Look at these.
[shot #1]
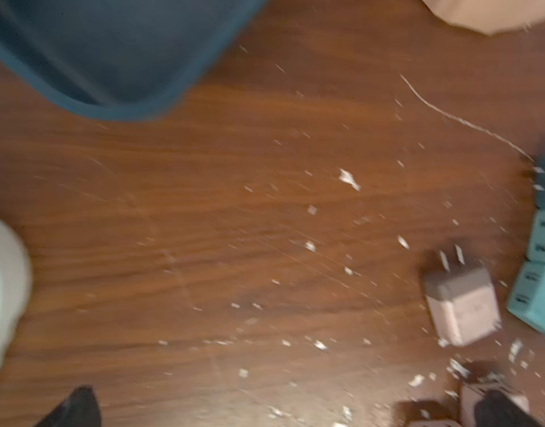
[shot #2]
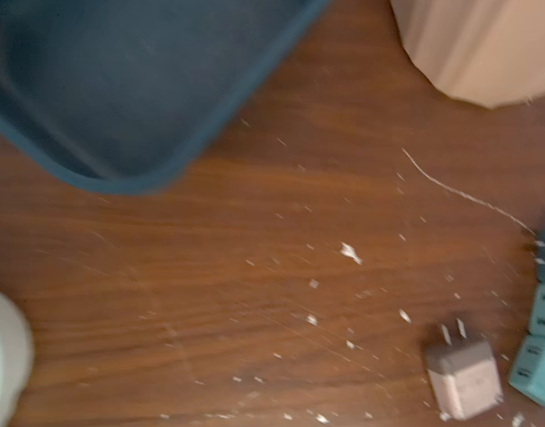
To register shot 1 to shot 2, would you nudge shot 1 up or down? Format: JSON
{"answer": "down"}

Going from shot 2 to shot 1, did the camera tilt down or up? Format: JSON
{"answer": "down"}

